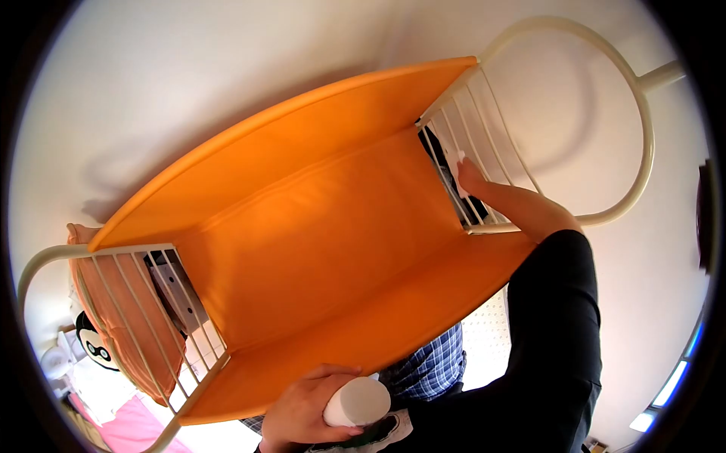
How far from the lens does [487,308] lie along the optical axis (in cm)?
57.5

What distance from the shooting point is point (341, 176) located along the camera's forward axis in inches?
21.50

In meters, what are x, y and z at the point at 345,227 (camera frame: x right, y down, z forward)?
(-0.039, 0.021, 0.540)

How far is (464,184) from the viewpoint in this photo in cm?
48.4

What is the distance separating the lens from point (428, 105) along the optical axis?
49.1cm

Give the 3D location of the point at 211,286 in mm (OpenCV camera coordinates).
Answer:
(-394, 177, 495)

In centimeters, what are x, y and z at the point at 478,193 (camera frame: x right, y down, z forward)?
(24.4, -5.2, 44.3)

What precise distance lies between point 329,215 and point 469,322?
0.481 metres

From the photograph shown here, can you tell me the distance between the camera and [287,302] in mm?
508

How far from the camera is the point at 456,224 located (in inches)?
23.21

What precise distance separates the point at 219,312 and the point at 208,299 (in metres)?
0.048

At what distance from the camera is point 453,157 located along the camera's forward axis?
1.742 ft

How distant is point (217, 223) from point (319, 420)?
50.2 cm

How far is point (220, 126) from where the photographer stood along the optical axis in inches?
13.07

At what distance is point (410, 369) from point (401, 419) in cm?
15.4

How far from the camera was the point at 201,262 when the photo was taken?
1.633 feet

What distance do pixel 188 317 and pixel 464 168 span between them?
2.822ft
